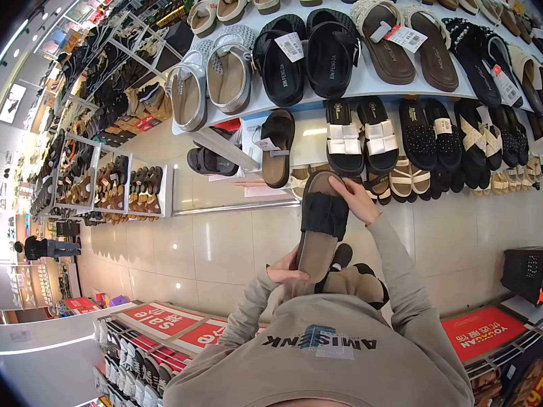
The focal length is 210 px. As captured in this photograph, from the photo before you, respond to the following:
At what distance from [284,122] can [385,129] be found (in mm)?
276

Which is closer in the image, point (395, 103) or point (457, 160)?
point (457, 160)

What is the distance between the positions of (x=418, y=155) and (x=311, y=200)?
358mm

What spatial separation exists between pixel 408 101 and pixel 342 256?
104.6 cm

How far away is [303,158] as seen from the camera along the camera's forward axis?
61.8 centimetres

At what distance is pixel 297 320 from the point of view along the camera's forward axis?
0.398 metres

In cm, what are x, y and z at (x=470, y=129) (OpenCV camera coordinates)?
(58.7, -22.8, 38.2)

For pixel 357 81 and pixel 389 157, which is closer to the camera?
pixel 357 81

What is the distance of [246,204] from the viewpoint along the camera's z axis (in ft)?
5.344

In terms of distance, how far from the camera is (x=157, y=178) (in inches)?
70.15

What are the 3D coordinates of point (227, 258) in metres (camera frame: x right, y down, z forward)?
(-0.357, 0.445, 1.632)

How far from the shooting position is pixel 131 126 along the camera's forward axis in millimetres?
2046

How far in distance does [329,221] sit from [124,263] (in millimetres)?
2718

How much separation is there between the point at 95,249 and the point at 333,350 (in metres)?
3.859

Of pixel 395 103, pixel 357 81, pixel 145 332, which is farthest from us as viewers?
pixel 145 332

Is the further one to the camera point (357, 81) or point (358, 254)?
point (358, 254)

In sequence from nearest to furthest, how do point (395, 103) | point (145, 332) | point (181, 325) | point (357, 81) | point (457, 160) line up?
1. point (357, 81)
2. point (457, 160)
3. point (395, 103)
4. point (145, 332)
5. point (181, 325)

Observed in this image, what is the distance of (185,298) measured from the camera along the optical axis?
173.9cm

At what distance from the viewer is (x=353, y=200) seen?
0.399 m

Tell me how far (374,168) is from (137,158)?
2.398 metres

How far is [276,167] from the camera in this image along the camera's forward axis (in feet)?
1.962

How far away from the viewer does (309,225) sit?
0.383m

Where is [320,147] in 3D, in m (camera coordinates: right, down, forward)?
(0.143, -0.164, 0.592)
